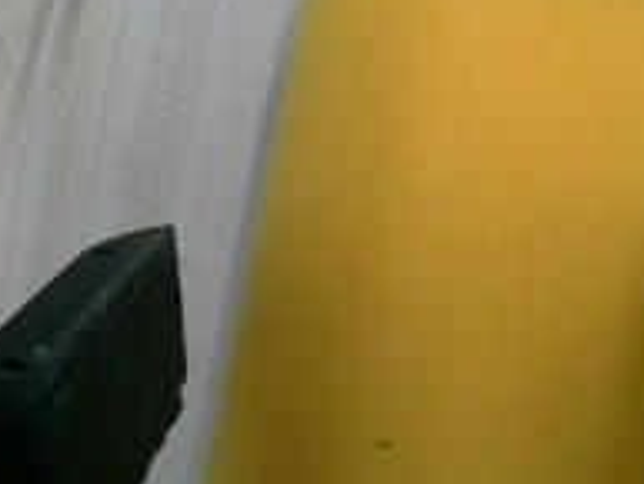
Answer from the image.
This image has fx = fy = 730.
Question: Give the depth of the sponge at <488, 275> relative to the camera. Answer in cm. Just the number.
Answer: 10.9

Question: Point <482, 302> is how far from the camera (cm)? Just the number.
Answer: 10.9

Question: does the camera sit more than 5 centimetres from point <562, 458>
Answer: Yep.

Question: What distance is point <525, 248> from the camera at (cm)? Just the number.
Answer: 10.9

Question: What's the range from the camera to point <268, 31> (cm)? Just the number.
Answer: 15.7

Question: Point <268, 375> closer than 30 centimetres to the lens?
Answer: Yep.

Question: What distance is point <435, 78> from the camera at (cm)? Just the number.
Answer: 11.5

